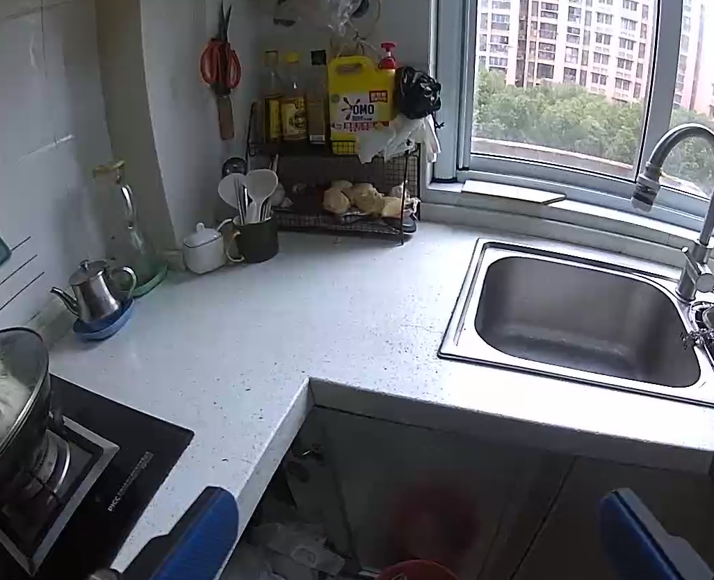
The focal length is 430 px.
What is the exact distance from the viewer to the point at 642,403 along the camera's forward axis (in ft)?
1.490

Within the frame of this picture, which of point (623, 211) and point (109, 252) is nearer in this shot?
point (109, 252)

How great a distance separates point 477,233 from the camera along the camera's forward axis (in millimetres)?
911

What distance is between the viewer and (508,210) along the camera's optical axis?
900mm

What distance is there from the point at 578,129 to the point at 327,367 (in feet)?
2.636

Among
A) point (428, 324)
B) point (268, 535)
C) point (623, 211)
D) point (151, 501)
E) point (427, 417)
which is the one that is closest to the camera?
point (151, 501)

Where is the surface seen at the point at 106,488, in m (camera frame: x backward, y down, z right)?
(-0.395, 0.212, -0.305)

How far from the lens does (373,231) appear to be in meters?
0.895

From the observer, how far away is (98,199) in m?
0.771

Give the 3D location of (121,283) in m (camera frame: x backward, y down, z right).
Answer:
(-0.705, -0.029, -0.439)

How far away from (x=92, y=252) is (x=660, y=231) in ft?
4.012

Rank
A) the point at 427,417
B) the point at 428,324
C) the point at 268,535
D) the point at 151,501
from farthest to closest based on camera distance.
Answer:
1. the point at 268,535
2. the point at 428,324
3. the point at 427,417
4. the point at 151,501

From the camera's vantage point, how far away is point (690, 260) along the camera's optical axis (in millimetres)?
628

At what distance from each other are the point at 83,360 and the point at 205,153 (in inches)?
19.31

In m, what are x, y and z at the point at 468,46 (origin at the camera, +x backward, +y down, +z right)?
(-0.817, -0.558, 0.222)

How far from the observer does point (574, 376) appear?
1.655ft

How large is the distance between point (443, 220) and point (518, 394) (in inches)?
22.16

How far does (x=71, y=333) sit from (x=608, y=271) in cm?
108.6

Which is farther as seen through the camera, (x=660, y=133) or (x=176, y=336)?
(x=660, y=133)

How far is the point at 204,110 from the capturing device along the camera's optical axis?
816 mm

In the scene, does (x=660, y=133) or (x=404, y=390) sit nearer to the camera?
(x=404, y=390)

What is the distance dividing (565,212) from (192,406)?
81.6 centimetres

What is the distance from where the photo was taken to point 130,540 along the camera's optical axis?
1.125 feet
